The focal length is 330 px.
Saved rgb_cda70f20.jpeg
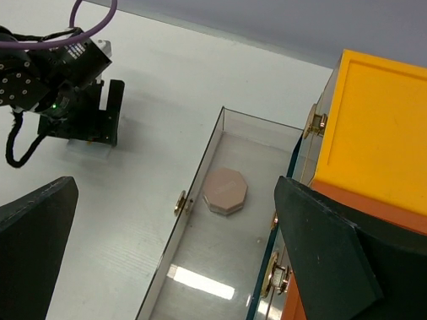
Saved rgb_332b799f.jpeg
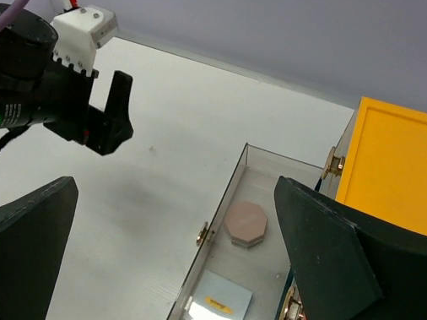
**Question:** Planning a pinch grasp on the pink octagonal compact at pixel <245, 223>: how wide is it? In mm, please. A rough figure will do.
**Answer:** 63 mm.

